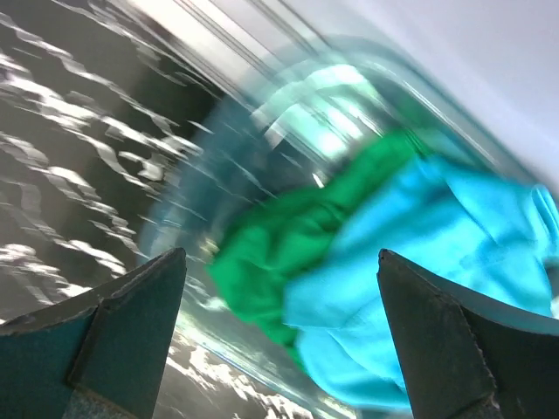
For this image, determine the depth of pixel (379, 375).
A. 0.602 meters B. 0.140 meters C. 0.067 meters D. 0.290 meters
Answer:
D. 0.290 meters
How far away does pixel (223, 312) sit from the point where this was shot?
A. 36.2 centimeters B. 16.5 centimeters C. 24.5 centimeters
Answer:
A. 36.2 centimeters
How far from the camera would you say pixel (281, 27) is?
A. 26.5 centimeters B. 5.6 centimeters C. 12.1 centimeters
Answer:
A. 26.5 centimeters
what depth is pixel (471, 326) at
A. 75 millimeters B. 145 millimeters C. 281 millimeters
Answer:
A. 75 millimeters
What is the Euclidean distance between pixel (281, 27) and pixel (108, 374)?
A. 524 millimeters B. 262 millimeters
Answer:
B. 262 millimeters
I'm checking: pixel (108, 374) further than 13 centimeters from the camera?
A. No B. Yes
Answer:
A. No
